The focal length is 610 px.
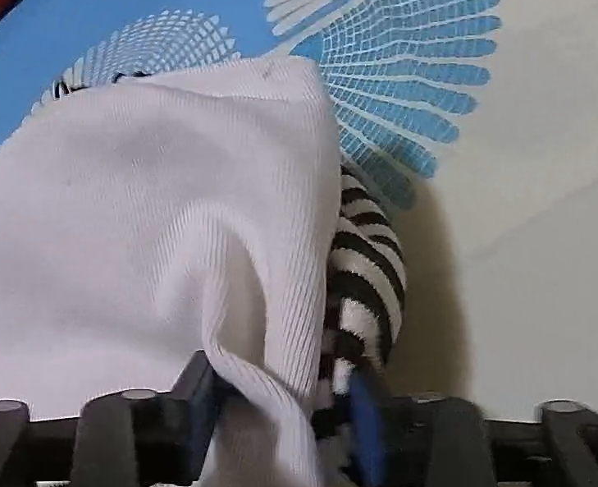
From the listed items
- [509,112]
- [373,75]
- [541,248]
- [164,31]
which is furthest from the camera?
[164,31]

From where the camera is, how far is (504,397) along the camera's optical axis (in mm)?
182

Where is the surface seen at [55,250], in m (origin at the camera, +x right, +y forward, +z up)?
(-0.073, 0.174, -0.003)

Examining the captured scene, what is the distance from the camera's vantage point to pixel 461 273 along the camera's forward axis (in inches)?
8.38

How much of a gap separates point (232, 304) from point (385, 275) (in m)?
0.044

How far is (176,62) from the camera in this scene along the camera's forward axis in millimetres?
393

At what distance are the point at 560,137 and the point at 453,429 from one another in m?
0.163

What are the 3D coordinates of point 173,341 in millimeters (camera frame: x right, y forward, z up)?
(-32, 155, -25)

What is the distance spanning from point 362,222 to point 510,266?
0.062m

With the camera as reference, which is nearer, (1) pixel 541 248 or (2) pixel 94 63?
(1) pixel 541 248

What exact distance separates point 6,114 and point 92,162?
42.5 cm

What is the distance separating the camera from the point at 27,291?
0.581ft

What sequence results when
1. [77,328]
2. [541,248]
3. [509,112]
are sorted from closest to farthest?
[77,328]
[541,248]
[509,112]

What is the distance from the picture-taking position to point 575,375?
17.4 centimetres

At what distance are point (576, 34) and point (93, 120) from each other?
19.6 cm

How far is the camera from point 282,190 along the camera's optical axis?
15.8cm

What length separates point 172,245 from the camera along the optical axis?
162mm

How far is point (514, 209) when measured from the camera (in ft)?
0.697

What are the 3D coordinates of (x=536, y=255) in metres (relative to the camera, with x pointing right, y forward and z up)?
(0.081, 0.200, -0.005)

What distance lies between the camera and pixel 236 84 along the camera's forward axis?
0.189m

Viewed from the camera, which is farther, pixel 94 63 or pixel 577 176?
pixel 94 63

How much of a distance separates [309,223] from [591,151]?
0.120 meters

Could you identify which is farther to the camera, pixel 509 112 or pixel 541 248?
pixel 509 112
